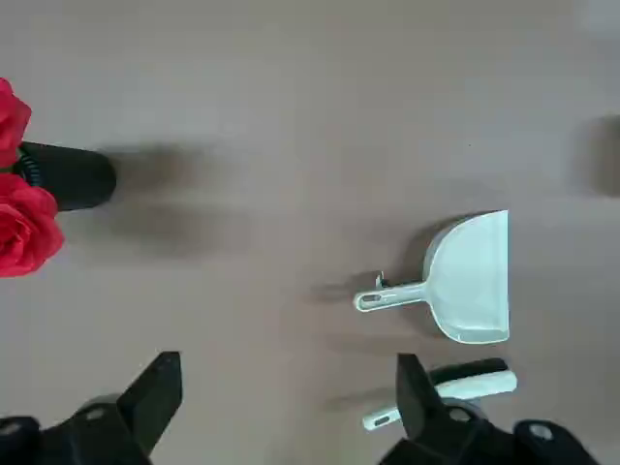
(1) Estimate the camera's range to the point at (503, 87). Use a full sentence.
Solution: The distance from the camera to the point at (503, 87) is 62.1 centimetres.
(2) The point at (258, 359) or the point at (22, 197), farther from camera? Use a full sentence.
Solution: Checking the point at (258, 359) against the point at (22, 197), the farther from the camera turns out to be the point at (258, 359).
(3) How far off is the point at (210, 242) from whoever took this picture? Use a full sentence.
Solution: Along the camera's viewing axis, the point at (210, 242) is 64.9 centimetres out.
(4) Camera-to-point at (78, 383) range? Use a full sentence.
Solution: Measured from the camera, the point at (78, 383) is 68.1 centimetres away.
